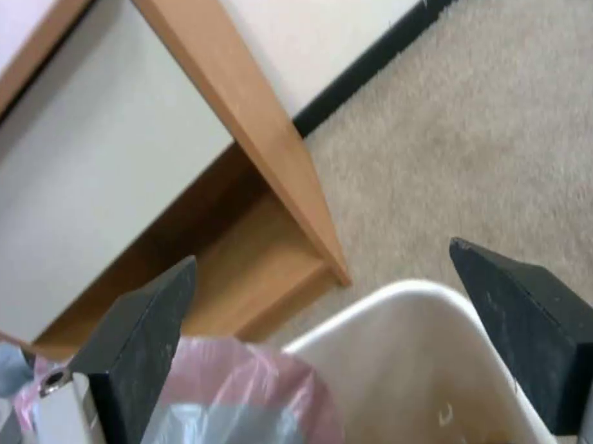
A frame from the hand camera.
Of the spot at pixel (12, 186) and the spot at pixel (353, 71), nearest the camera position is the spot at pixel (12, 186).
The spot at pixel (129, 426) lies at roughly 3.1in from the camera.
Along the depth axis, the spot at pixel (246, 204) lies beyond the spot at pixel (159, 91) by 14.0in.
